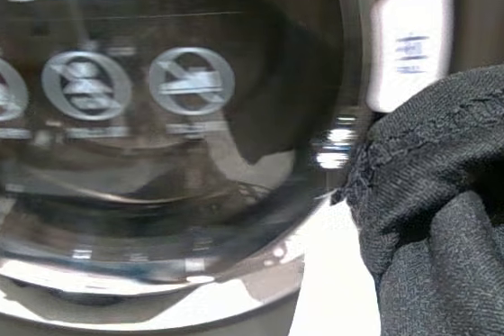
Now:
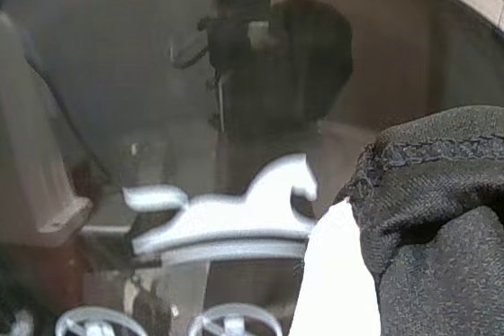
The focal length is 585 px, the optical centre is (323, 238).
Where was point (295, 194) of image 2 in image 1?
out of view
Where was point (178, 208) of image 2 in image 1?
out of view
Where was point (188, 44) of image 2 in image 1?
out of view
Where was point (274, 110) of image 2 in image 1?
out of view
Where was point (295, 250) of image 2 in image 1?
out of view
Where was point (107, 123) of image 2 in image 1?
out of view
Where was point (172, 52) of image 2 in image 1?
out of view
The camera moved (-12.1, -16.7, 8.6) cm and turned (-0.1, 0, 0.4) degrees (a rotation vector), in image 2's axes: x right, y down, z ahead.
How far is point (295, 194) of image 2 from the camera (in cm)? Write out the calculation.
Same point in image 1: out of view, so can't triangulate
Depth ≈ 27.7 cm
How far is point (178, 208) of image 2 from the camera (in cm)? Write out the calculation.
Same point in image 1: out of view, so can't triangulate
Depth ≈ 27.6 cm
